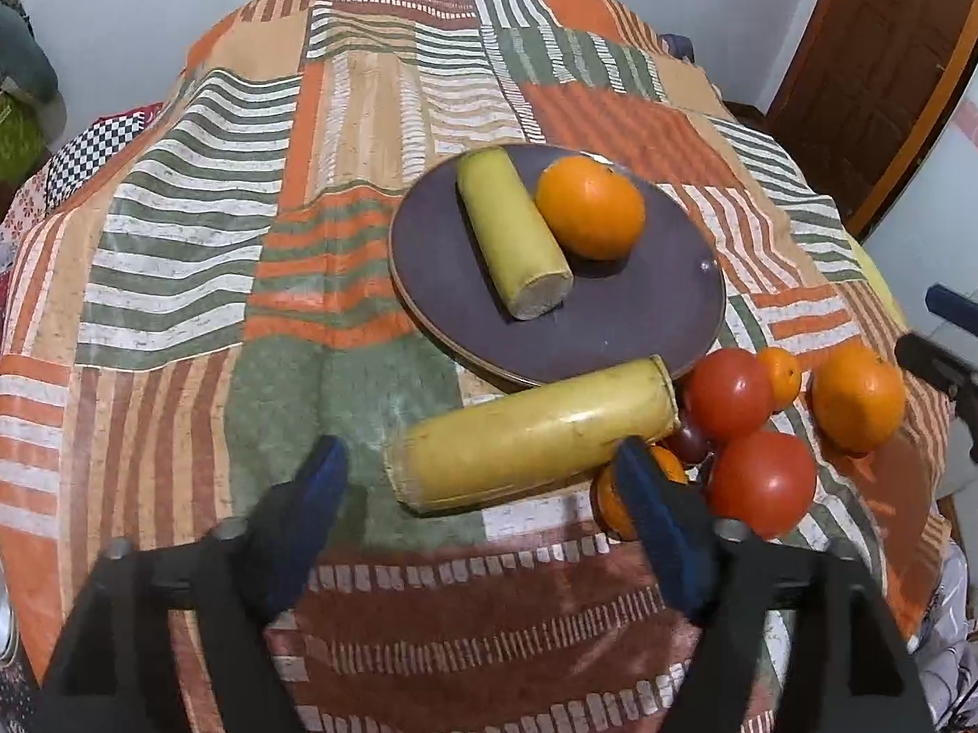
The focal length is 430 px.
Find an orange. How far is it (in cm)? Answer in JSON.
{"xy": [592, 207], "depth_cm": 20.8}
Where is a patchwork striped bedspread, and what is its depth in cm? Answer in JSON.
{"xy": [206, 311], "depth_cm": 19.6}
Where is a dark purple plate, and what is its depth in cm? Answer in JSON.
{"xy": [662, 302], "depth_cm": 22.9}
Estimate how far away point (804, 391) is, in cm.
20.2
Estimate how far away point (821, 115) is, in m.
1.348
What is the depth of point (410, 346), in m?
0.196
